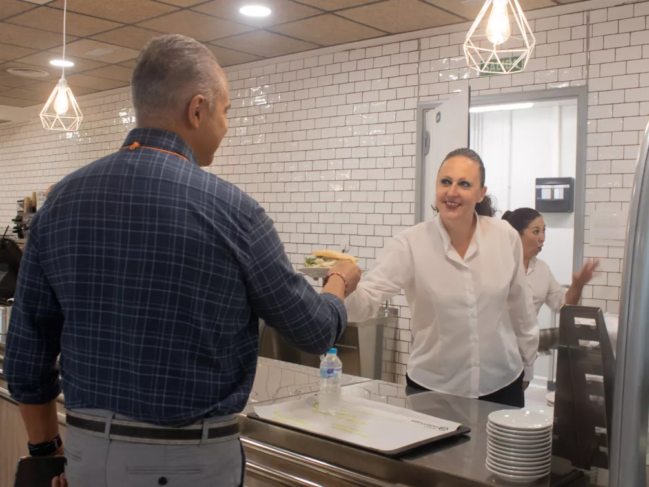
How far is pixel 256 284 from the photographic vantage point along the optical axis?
1.38 meters

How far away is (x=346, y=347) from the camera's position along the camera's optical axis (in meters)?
5.15

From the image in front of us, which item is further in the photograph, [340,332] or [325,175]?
[325,175]

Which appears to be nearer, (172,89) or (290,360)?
(172,89)

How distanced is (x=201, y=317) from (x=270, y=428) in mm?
713

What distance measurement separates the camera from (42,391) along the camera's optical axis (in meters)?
1.62

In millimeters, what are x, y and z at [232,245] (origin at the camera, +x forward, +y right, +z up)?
(1344, -178, -3)

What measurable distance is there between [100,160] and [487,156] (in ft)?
19.6

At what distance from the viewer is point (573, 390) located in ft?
4.46

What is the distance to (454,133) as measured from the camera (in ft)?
14.8

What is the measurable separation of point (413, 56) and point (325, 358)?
361 cm

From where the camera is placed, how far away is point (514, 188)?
679 centimetres

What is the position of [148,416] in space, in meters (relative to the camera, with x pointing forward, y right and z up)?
(1.33, -0.34, -0.33)

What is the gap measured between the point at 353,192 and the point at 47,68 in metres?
3.51

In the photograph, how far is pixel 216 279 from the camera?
4.41 ft

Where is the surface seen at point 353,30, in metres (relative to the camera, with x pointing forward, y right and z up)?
(5.19, 0.22, 1.61)

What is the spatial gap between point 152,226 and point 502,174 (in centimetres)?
593

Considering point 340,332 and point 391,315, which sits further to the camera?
point 391,315

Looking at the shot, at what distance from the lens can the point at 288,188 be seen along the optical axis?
6162mm

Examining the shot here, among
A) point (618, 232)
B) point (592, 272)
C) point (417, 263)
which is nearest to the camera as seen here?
point (592, 272)

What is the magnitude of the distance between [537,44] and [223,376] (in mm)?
3939

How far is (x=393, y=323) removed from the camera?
5348mm

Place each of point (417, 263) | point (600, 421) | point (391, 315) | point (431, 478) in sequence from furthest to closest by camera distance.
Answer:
point (391, 315) → point (417, 263) → point (431, 478) → point (600, 421)
